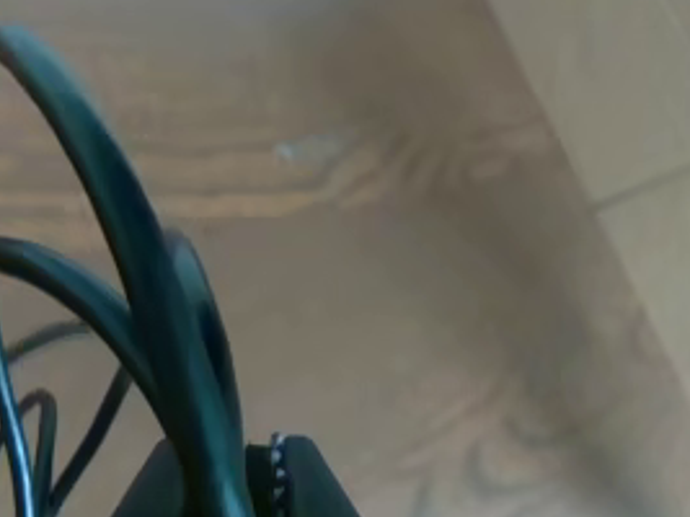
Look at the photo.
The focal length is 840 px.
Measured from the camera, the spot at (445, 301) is 64.7 centimeters away.
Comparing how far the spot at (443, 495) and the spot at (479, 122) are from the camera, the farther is the spot at (479, 122).
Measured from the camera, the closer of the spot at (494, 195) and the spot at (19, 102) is the spot at (19, 102).
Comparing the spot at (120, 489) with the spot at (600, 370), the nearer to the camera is the spot at (120, 489).
